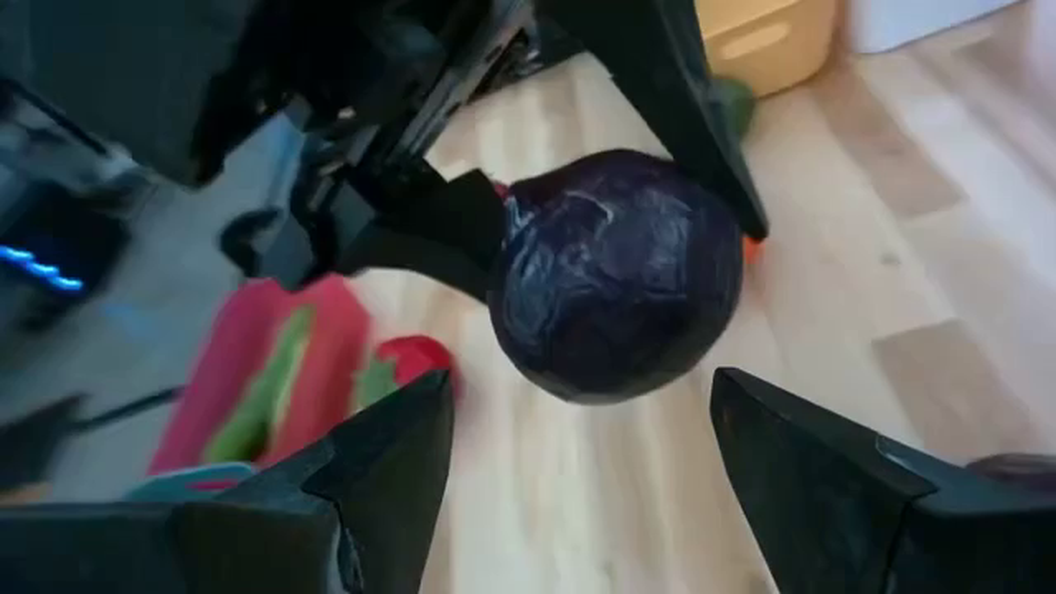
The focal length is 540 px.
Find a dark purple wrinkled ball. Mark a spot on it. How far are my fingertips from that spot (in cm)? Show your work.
Where the fingertips would meet: at (583, 396), depth ≈ 11.0 cm
Dark purple wrinkled ball: at (614, 294), depth ≈ 10.6 cm
Ahead = object depth − fingertip depth = 10.6 − 11.0 = -0.4 cm
Right of the fingertips ≈ 0.6 cm
Down from the fingertips ≈ -2.1 cm
Straight-line distance = √(ahead² + right² + down²) = √((-0.4)² + 0.6² + (-2.1)²) = 2.2 cm
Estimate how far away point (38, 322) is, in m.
2.800
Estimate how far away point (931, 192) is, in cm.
33.1
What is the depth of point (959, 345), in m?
0.275
